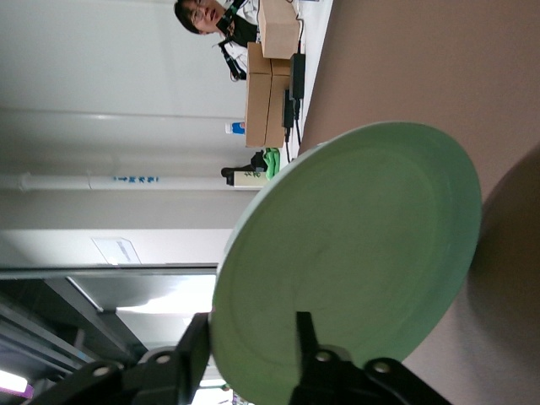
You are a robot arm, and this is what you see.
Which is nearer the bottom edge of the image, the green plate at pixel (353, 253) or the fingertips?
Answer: The fingertips.
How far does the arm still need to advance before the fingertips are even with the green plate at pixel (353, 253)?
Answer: 2.3 cm.
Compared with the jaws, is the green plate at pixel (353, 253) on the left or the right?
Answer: Right.
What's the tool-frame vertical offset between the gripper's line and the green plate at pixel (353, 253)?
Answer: Up 3.4 cm.
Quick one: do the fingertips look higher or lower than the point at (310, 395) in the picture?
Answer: Higher.
